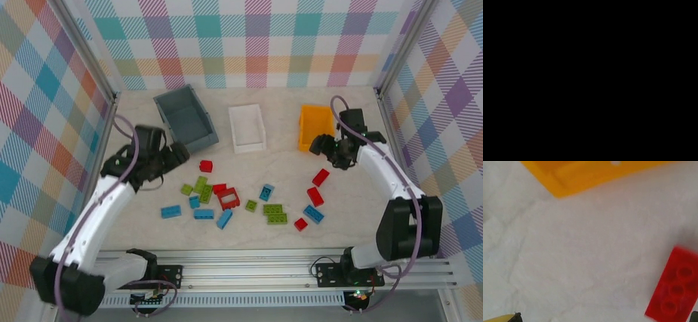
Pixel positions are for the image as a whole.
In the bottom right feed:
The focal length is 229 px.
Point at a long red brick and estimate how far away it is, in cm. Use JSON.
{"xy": [679, 289], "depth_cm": 18.0}
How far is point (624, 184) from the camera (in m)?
0.21
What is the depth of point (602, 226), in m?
0.22
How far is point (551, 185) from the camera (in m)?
0.19
